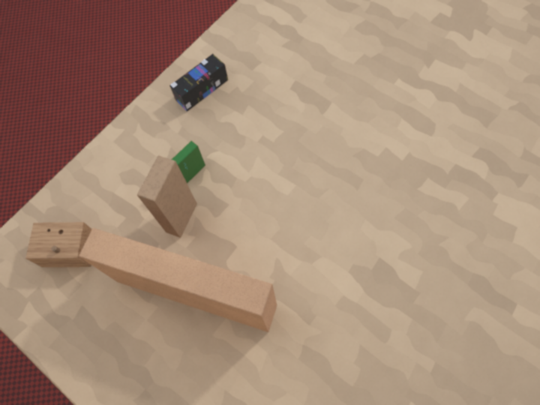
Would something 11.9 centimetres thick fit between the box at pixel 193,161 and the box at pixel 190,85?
no
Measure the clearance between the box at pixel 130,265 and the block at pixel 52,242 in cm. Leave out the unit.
3.9
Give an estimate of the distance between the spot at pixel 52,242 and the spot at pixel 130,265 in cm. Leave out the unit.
14.7
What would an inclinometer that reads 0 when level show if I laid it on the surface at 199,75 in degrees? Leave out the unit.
0
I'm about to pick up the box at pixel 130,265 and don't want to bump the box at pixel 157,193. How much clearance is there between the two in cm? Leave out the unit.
4.2
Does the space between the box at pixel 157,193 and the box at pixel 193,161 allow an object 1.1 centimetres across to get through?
yes
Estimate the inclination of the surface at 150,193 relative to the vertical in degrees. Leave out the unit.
89
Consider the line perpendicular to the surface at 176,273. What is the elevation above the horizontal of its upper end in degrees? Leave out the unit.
90
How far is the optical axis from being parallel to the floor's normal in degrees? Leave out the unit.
23
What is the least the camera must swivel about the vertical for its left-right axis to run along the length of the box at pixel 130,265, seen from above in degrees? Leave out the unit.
18
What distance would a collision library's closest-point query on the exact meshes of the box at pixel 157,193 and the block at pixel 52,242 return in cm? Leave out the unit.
8.7
